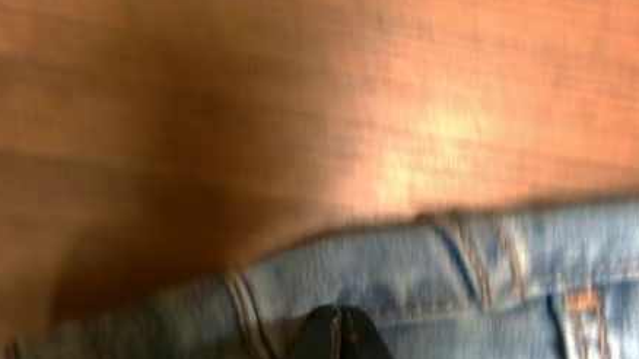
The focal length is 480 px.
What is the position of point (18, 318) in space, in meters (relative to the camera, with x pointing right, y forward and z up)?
(-0.062, 0.101, -0.029)

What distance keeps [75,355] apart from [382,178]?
0.245ft

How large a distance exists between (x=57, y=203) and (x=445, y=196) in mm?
82

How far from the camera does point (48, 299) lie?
101mm

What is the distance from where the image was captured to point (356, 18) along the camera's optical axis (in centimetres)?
10.1

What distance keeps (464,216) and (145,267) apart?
0.07m

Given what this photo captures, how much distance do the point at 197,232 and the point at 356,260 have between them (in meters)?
0.04

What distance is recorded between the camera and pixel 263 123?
10.2 cm

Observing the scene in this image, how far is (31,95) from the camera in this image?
0.10 meters

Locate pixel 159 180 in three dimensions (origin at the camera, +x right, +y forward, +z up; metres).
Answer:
(-0.033, 0.101, 0.000)

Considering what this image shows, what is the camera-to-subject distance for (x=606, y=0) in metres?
0.10

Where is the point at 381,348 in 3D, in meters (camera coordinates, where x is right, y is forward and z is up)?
(0.010, 0.076, -0.027)

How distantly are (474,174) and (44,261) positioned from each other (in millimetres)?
94

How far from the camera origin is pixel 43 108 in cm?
9.9

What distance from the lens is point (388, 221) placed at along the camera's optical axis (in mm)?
104

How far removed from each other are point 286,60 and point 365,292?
0.174ft

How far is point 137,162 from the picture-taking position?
0.10 metres

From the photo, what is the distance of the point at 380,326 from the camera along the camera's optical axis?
10.5 centimetres
